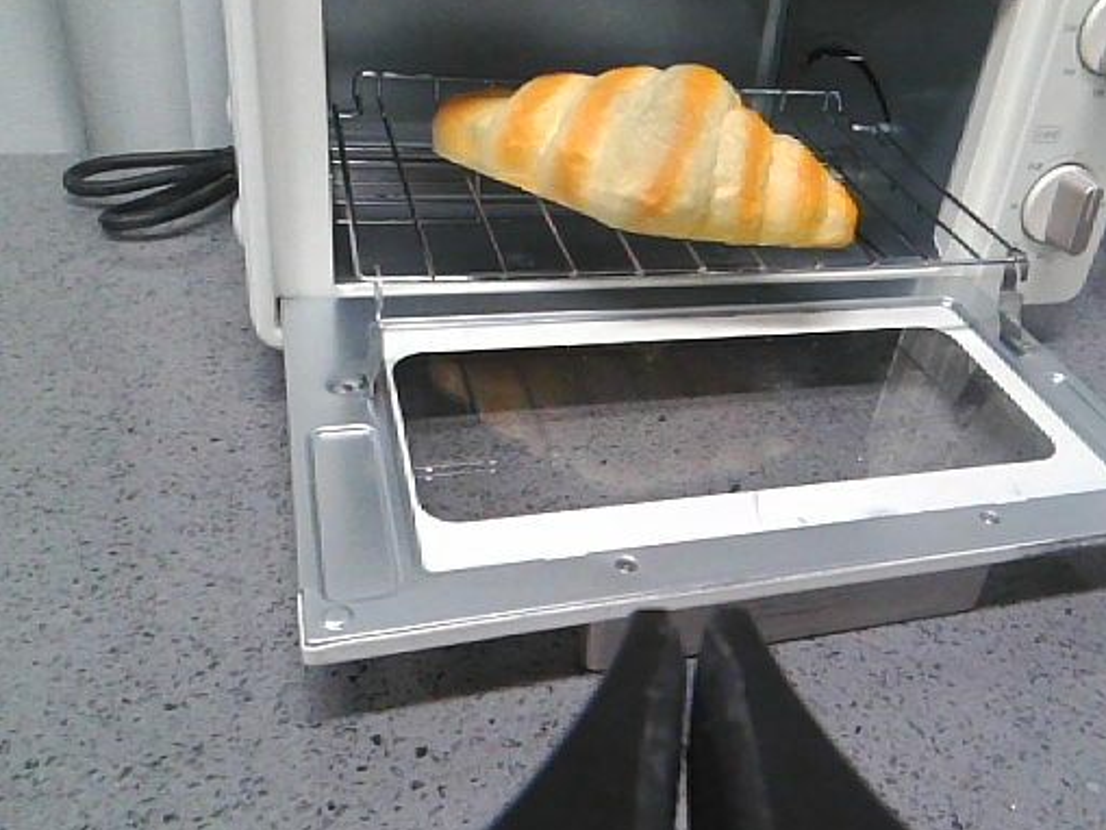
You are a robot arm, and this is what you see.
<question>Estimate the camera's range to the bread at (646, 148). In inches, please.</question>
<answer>14 in or so.</answer>
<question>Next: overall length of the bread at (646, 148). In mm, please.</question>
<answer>It's about 138 mm long.</answer>
